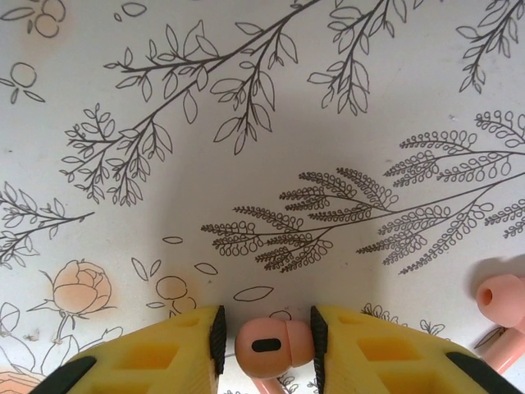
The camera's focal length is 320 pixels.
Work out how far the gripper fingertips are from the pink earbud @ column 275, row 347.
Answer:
0.4 in
